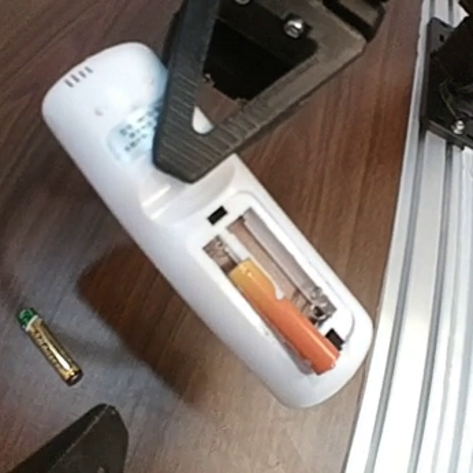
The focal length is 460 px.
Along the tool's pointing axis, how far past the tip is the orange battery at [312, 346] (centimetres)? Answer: 4.0 centimetres
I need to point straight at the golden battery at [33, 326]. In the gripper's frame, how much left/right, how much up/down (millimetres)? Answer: left 135 millimetres, down 53 millimetres
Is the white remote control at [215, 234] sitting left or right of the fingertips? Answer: left
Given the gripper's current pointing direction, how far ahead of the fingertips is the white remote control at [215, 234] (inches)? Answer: 2.3 inches
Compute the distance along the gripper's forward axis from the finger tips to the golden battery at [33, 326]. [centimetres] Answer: 9.1 centimetres
